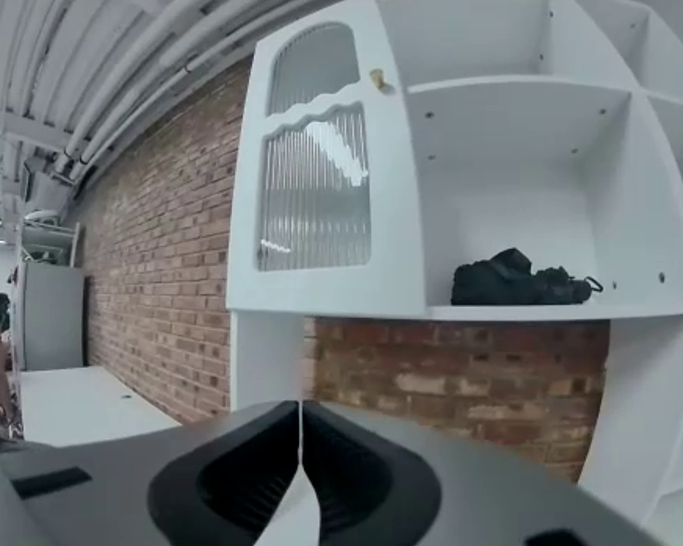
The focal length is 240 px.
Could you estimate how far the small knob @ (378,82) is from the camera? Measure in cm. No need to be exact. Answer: Roughly 30 centimetres
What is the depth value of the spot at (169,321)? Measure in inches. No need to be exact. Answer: Roughly 35 inches
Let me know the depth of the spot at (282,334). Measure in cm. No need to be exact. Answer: Roughly 49 centimetres
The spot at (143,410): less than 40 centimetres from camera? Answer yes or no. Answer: No
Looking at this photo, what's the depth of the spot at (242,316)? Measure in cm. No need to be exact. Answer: Roughly 37 centimetres
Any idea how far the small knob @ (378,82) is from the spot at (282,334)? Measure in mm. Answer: Roughly 491 millimetres
